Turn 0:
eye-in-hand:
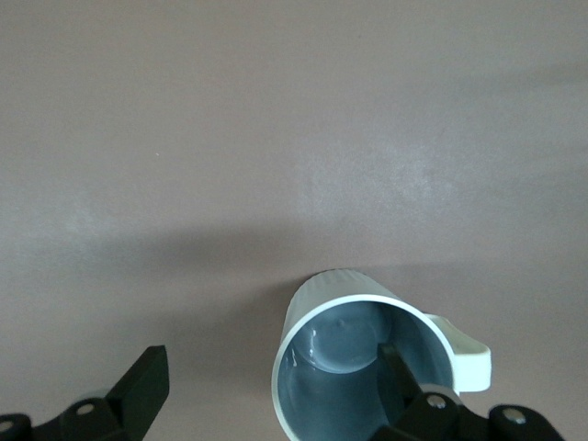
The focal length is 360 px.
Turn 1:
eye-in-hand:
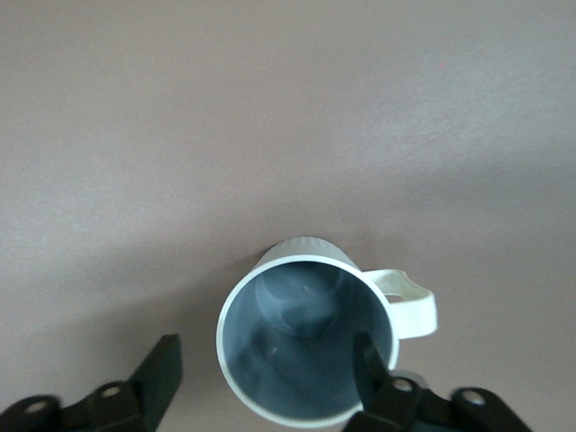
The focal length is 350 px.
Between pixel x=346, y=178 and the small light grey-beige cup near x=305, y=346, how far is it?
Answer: 4.6 inches
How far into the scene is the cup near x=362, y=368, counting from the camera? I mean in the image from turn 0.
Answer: 9.3 inches
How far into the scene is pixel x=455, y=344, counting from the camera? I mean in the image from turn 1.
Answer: 9.8 inches
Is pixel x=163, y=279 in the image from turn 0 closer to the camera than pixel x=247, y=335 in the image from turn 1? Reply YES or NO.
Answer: NO
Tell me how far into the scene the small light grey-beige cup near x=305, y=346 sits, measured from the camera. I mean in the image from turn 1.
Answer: 8.7 inches
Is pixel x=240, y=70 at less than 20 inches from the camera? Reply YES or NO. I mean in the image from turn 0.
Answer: YES
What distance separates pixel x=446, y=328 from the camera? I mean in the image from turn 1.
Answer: 9.8 inches
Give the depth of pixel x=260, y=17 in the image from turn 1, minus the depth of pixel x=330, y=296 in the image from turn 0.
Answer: 3.1 inches
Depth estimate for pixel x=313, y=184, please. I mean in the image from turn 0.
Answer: 9.7 inches
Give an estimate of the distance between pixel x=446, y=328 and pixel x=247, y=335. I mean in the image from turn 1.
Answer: 5.8 inches
